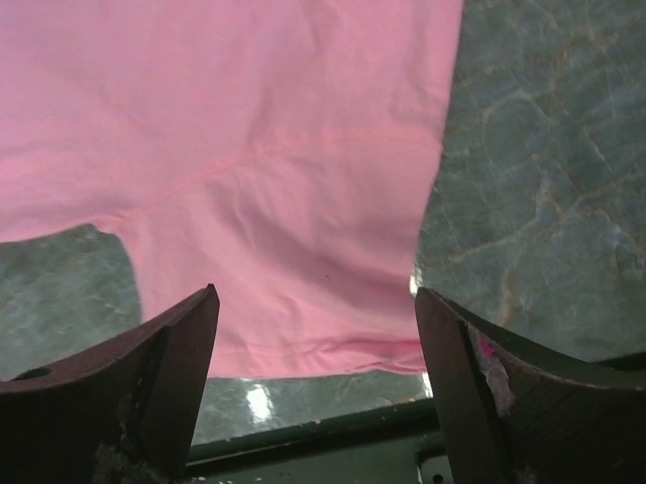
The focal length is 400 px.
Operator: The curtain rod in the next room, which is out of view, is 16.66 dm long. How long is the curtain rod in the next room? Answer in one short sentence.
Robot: The curtain rod is 16.66 dm long.
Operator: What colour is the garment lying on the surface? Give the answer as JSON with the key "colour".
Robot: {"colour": "pink"}
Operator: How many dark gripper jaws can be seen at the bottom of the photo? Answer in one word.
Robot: Two
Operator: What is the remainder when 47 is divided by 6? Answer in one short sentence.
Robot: The remainder is 5.
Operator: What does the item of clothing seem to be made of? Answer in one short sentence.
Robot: It seems to be made of soft, knitted fabric.
Operator: Need depth of the sleeve hem @ [324, 353] from the camera. (in centimeters) Reply in plain English.
Robot: The distance between the lens and the sleeve hem @ [324, 353] is 25.1 centimeters.
Operator: So which is further, the spot at pixel [64, 365] or the spot at pixel [185, 96]? Reply in plain English.
Robot: Between the spot at pixel [64, 365] and the spot at pixel [185, 96], the one lying at greater depth is the spot at pixel [185, 96].
Operator: Distance from camera to the spot at pixel [407, 319]: does it exceed 59 centimeters? (Y/N)
Robot: N
